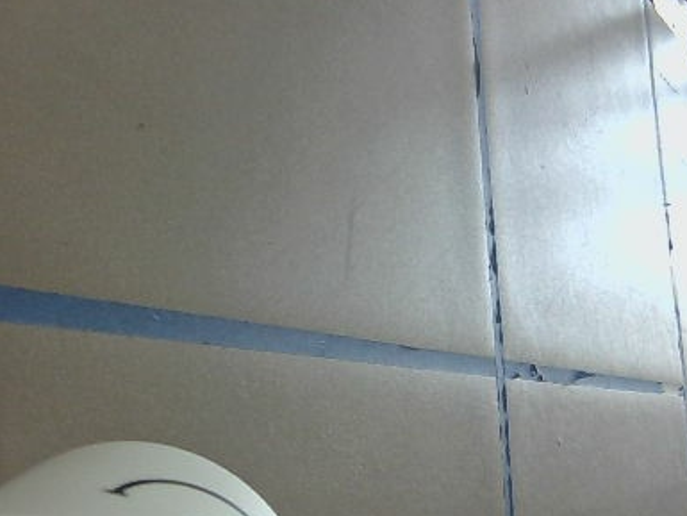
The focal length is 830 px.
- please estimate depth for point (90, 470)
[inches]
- 5.7 inches
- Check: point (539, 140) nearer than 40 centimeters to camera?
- no
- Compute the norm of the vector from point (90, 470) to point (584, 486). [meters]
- 0.457 meters
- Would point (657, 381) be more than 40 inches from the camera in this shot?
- no
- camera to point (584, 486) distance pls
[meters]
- 0.543 meters
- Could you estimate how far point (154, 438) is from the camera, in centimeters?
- 25.6 centimeters
